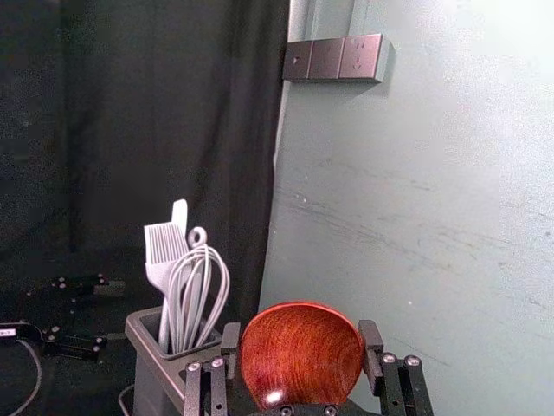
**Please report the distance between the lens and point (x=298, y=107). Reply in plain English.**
The depth is 90.1 centimeters.

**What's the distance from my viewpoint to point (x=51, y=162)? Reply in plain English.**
Its depth is about 68.5 centimeters.

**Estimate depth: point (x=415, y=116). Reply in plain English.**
Roughly 69.0 centimeters from the viewpoint.

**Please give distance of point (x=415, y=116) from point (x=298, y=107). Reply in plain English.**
Somewhere around 31.9 centimeters.

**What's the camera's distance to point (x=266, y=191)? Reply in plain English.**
95.8 centimeters.

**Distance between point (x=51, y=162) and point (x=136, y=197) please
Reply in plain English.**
I'd say 19.3 centimeters.

